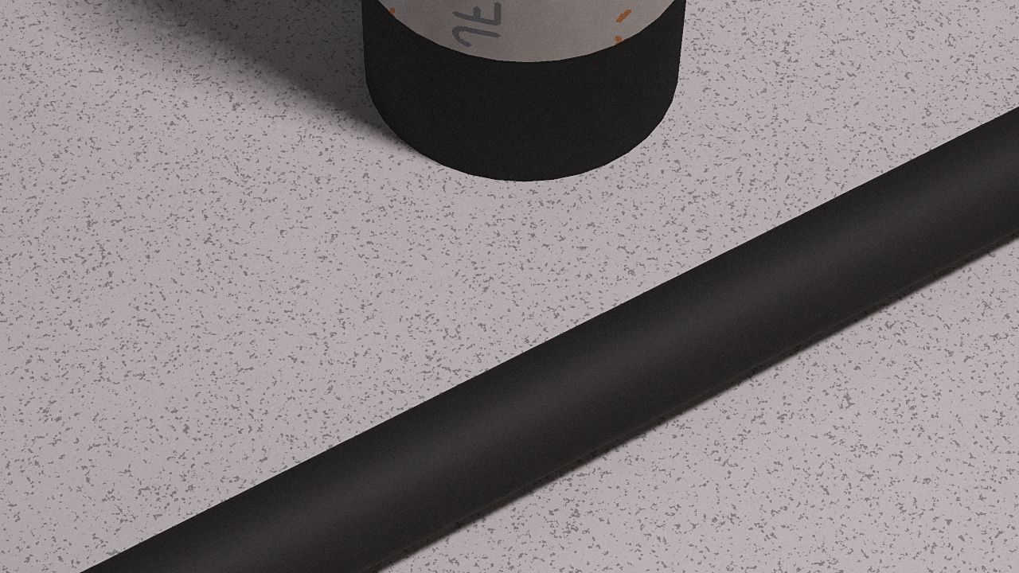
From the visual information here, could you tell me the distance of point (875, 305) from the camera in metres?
0.508

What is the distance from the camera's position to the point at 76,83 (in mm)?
546

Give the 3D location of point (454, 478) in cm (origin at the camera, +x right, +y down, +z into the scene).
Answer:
(-1.1, 3.8, 45.3)

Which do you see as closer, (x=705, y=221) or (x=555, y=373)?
(x=555, y=373)

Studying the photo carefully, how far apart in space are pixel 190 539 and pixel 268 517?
1.6 cm

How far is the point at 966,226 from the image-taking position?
49.7 centimetres

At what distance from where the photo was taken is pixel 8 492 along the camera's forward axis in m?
0.474

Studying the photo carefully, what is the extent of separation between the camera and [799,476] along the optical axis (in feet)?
1.573

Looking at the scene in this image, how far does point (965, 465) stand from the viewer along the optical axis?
1.580 feet

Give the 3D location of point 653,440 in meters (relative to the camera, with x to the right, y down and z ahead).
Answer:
(0.031, 0.033, 0.485)

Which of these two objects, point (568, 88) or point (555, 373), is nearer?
point (555, 373)

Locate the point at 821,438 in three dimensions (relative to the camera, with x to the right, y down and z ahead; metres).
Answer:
(0.066, 0.032, 0.485)

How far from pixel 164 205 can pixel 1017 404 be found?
0.643 ft

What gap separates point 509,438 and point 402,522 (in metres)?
0.027

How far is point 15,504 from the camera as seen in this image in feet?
1.550

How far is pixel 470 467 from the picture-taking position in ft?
1.489

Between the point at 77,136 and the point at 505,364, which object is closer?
the point at 505,364

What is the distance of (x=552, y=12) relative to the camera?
48.6 centimetres

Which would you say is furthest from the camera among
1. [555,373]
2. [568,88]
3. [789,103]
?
[789,103]

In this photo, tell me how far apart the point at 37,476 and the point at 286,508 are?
0.065 metres

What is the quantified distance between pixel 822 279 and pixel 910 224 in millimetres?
25

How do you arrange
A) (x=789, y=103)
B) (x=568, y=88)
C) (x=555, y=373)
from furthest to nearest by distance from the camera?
(x=789, y=103)
(x=568, y=88)
(x=555, y=373)
